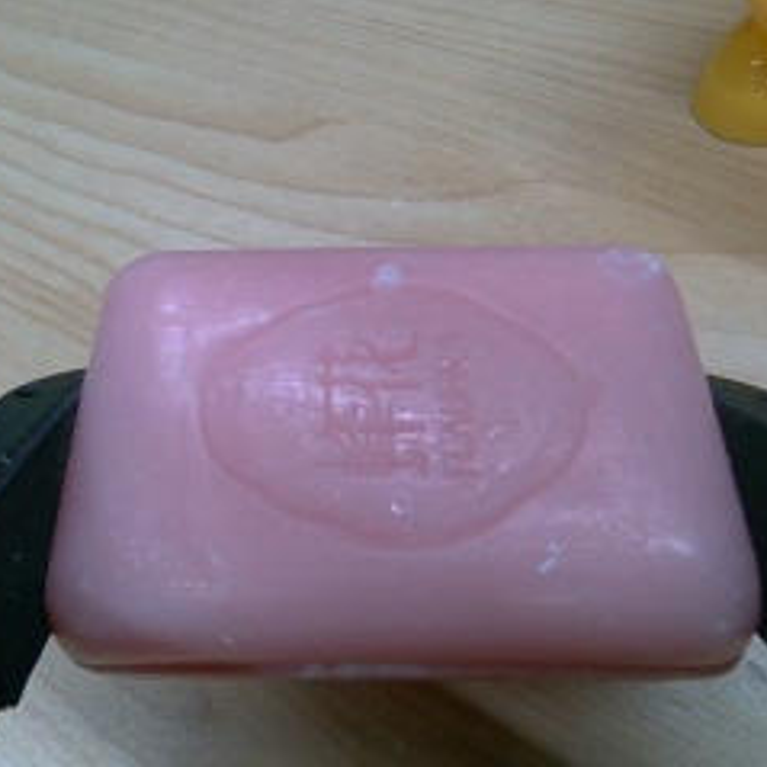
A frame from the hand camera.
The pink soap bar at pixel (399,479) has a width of 4.8 cm.
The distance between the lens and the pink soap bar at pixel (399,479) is 7.3 cm.
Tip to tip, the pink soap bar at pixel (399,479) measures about 7.2 cm.
